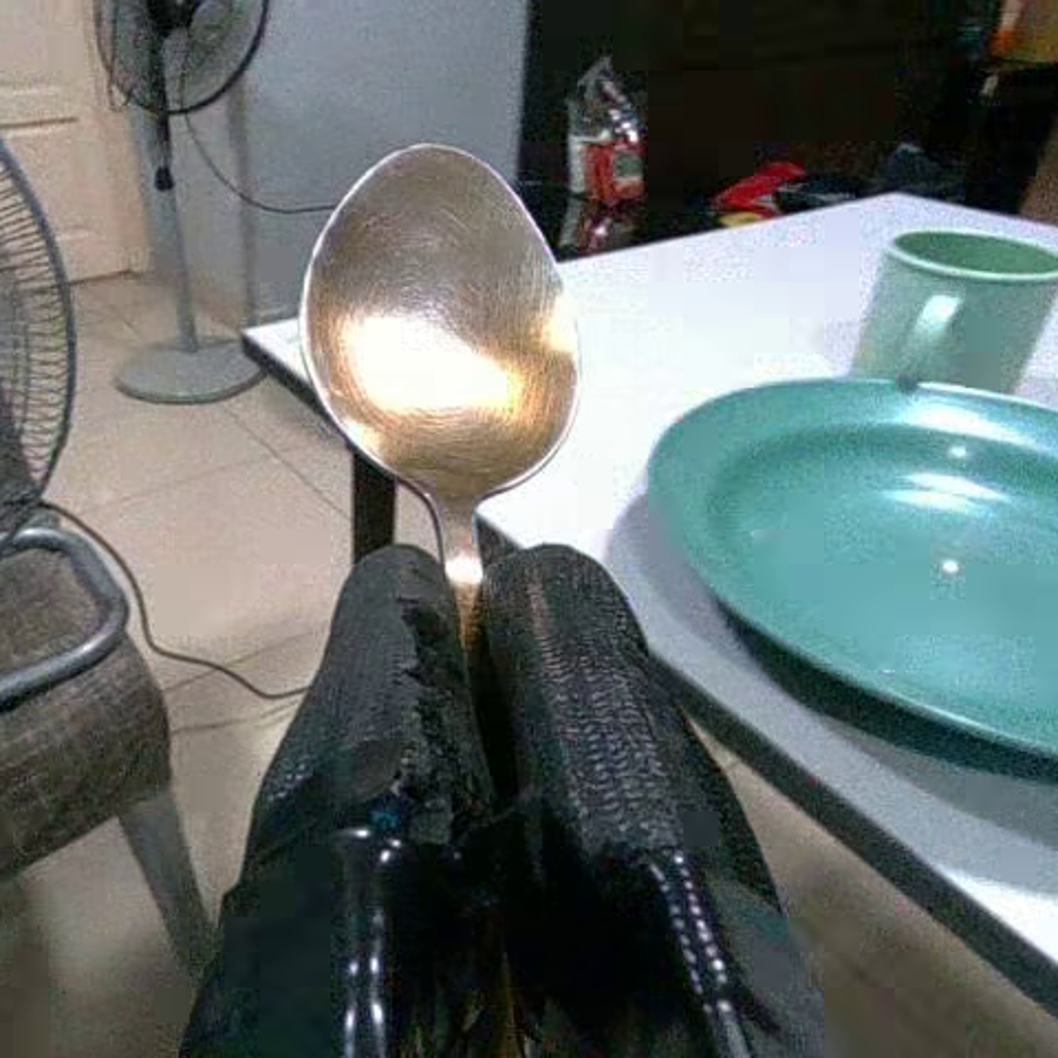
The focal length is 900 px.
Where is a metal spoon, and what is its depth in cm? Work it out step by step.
Position in the image: (441, 331)
Opposite edges: (346, 194), (536, 468)
Span in the image = √((536 - 346)² + (468 - 194)²) = 333 px
Real span ≈ 4.8 cm
Depth = focal length · real span / span in the image = 900 · 4.8 / 333 = 13.0 cm
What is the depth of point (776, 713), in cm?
26.7
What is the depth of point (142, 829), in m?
0.75
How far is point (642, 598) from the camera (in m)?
0.32
